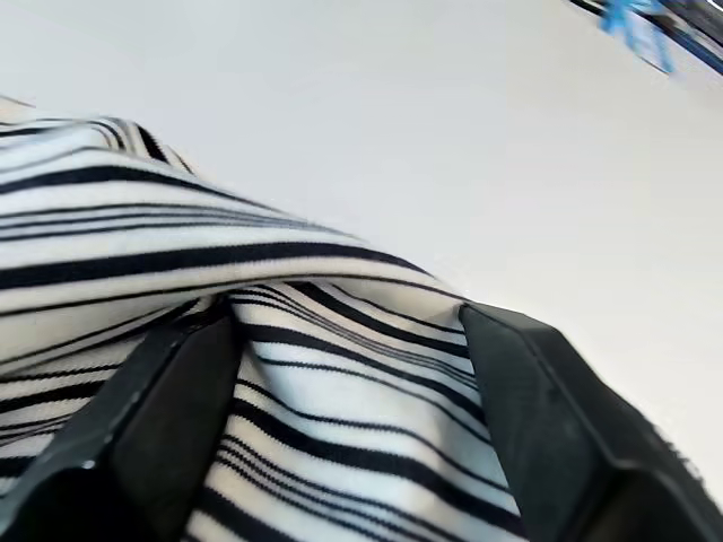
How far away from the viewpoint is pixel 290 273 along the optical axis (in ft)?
0.279

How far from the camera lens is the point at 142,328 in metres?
0.079

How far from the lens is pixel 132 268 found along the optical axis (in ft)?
0.234

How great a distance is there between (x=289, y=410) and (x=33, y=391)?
0.179 ft

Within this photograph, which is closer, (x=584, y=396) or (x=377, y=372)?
(x=584, y=396)

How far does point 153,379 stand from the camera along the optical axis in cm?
6.0

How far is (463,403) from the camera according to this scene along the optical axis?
0.296 feet

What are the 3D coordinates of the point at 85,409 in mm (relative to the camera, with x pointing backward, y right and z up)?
(-56, -45, -19)

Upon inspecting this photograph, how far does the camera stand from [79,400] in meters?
0.077

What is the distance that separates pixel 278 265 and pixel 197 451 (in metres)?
0.043

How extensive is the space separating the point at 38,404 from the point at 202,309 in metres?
0.040

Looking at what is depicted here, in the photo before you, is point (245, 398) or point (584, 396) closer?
point (584, 396)

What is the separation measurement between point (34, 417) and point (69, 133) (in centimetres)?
6.8

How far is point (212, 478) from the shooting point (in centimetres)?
7.5

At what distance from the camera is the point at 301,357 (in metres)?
0.082

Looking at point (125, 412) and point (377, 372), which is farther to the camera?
point (377, 372)

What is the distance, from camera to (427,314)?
9.9 centimetres

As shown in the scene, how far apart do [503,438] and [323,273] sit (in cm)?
5.5

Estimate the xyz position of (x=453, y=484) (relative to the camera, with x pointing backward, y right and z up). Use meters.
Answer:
(-0.078, 0.021, -0.044)

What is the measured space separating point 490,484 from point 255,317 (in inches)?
2.67

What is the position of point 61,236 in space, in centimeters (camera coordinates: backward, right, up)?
(-7.0, -6.1, 1.1)
